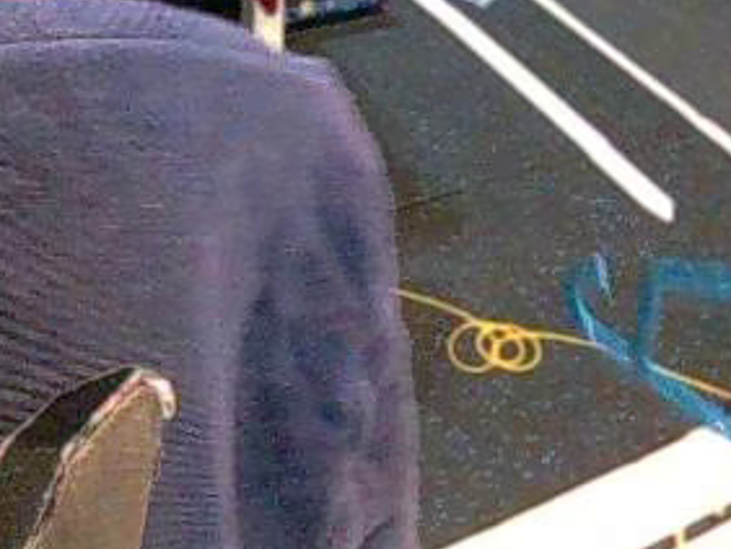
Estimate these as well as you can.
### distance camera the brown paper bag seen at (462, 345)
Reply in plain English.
I can't spot any brown paper bag.

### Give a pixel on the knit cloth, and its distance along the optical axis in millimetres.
(24, 252), 107 millimetres

